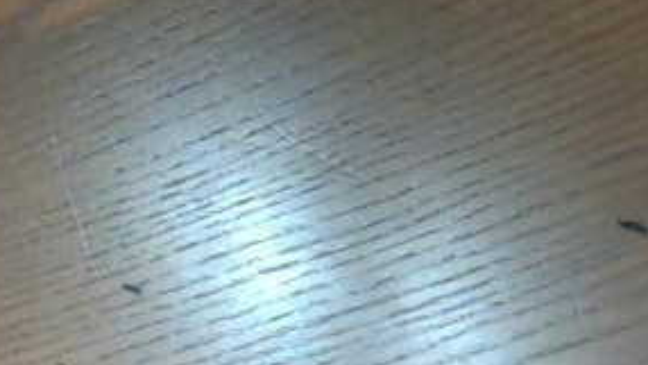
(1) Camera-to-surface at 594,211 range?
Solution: 20.8 centimeters
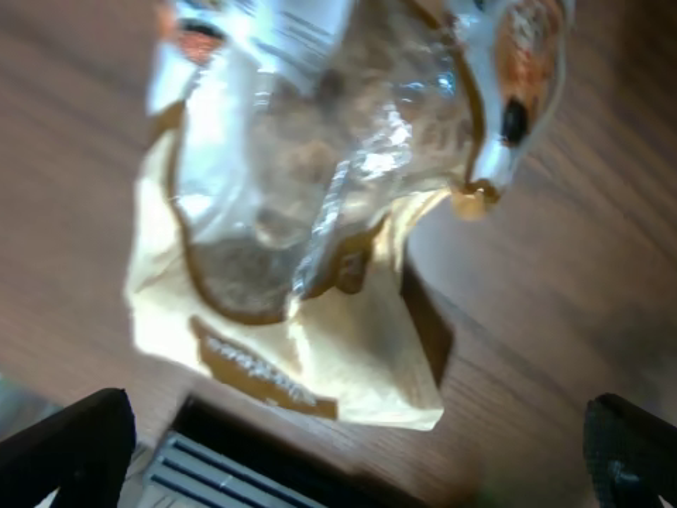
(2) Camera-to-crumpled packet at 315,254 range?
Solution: 14.3 centimeters
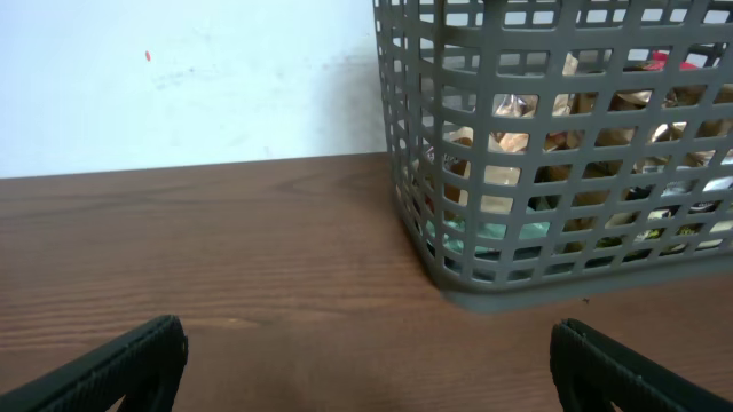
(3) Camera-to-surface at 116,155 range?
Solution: 57.0 centimeters
